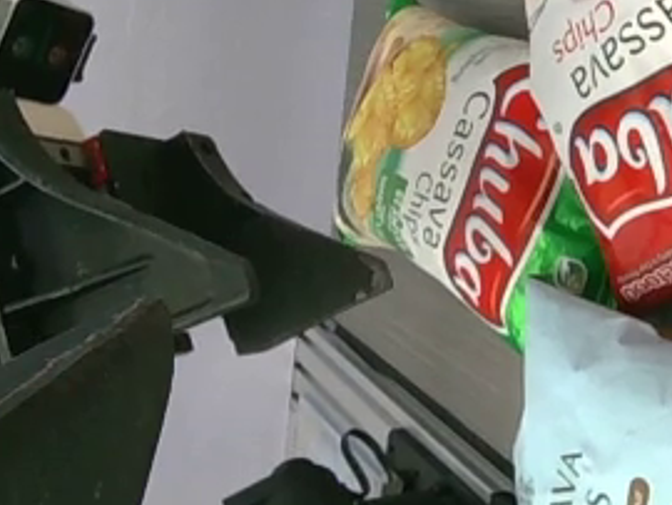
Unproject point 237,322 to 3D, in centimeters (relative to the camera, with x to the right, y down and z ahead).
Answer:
(-3.9, 2.8, 41.3)

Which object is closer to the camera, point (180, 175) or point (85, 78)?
point (180, 175)

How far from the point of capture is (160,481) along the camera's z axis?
0.913 m

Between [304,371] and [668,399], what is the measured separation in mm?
583

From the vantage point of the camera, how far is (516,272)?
1.505 ft

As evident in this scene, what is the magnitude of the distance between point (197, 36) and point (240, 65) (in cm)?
4.2

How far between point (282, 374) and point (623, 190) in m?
0.578

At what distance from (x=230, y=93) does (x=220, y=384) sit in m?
0.265

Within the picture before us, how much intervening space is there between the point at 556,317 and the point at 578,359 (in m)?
0.029

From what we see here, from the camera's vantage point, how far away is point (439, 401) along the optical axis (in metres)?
0.679

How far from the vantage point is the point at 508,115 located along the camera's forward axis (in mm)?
465

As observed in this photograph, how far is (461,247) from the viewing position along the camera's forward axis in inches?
19.08

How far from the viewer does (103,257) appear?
0.318 meters

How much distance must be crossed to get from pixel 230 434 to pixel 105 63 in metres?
0.355

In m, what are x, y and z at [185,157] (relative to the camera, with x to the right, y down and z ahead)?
(-0.062, -0.040, 0.423)

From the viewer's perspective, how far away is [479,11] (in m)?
0.622

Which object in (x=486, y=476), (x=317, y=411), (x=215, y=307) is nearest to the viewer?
(x=215, y=307)

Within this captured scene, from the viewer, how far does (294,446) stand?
93.1cm

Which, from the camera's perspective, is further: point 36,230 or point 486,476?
point 486,476

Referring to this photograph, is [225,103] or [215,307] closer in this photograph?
[215,307]

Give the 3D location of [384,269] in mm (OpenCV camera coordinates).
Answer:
(20, 7, 385)

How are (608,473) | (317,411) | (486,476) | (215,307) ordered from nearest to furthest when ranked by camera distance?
(215,307) → (608,473) → (486,476) → (317,411)

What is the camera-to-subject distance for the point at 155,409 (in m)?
0.148
